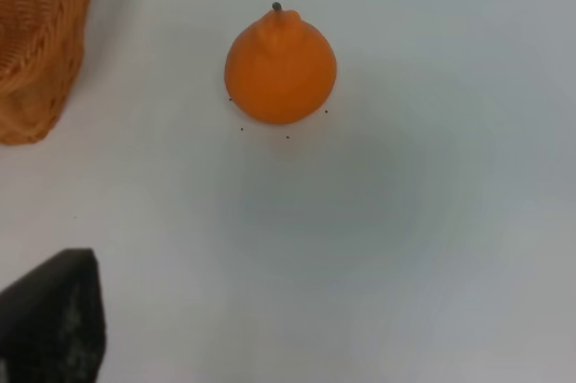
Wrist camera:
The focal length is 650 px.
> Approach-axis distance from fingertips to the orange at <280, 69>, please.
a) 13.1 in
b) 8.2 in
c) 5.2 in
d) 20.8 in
a
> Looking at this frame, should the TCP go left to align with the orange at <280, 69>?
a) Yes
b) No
a
